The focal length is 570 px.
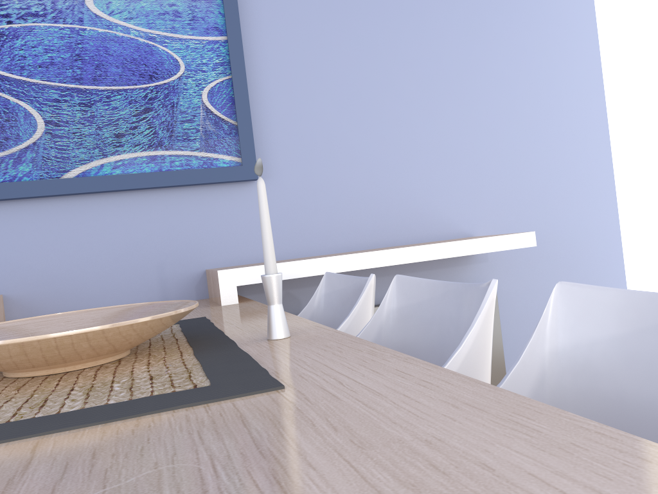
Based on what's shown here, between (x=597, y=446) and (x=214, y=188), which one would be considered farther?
(x=214, y=188)

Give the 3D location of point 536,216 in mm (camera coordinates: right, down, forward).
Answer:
(1051, -155, 2889)

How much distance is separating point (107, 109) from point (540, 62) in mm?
2112

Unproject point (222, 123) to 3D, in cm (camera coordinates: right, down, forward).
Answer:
(-44, -51, 237)

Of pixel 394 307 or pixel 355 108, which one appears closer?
pixel 394 307

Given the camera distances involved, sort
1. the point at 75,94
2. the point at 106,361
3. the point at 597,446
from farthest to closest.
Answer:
the point at 75,94 > the point at 106,361 > the point at 597,446

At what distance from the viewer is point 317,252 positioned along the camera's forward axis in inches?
100

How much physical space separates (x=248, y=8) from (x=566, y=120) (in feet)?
5.57

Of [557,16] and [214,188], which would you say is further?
[557,16]

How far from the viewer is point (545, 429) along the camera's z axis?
1.50ft

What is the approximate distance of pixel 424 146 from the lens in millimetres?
2716

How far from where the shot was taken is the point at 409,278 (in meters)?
1.38

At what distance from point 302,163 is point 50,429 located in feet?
6.60

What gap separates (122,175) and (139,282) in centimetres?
44

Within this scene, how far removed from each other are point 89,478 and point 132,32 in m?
2.17

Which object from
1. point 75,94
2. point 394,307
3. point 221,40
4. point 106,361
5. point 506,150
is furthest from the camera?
point 506,150

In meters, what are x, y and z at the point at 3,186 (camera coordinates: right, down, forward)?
(-1.21, -0.22, 2.12)

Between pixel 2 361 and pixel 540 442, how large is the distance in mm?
801

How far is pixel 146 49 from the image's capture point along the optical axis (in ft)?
7.50

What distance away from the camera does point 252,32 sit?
249 centimetres

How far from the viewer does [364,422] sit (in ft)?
1.73

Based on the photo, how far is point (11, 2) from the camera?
2.15 m

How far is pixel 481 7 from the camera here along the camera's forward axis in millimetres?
2832
